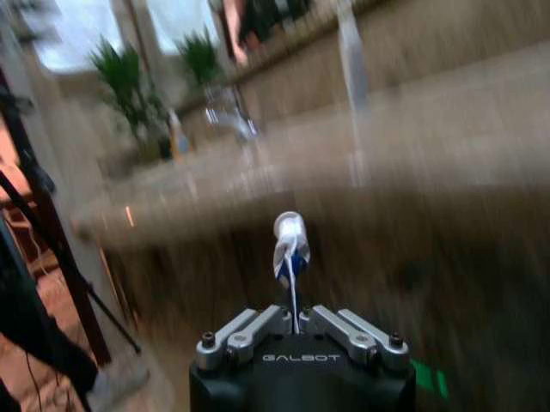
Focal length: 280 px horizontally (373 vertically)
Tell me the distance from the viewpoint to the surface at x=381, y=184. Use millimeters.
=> Around 233 mm.
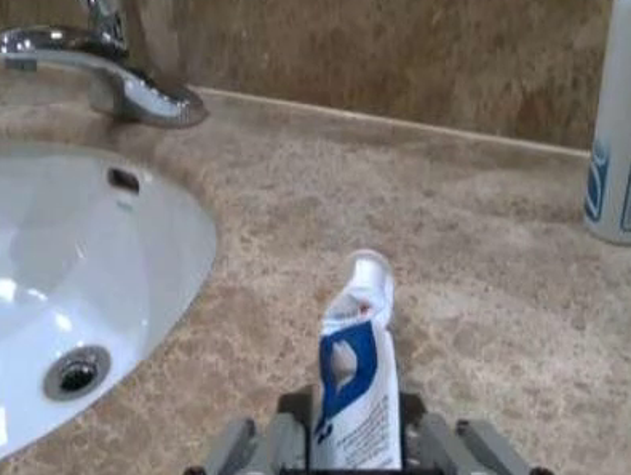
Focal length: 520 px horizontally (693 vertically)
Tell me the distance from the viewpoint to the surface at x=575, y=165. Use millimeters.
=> Around 375 mm.
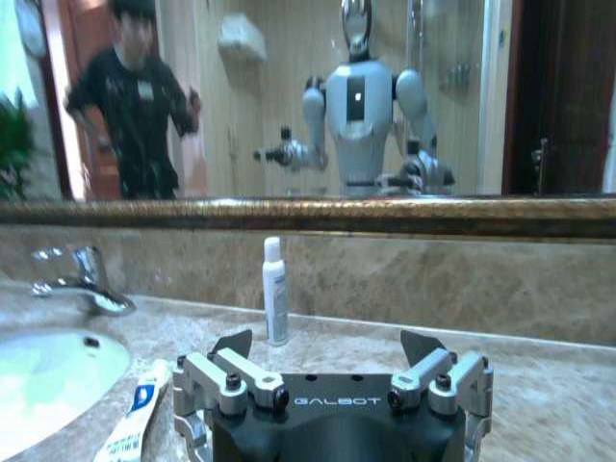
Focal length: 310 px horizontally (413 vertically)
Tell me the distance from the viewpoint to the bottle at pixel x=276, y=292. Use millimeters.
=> Around 523 mm.
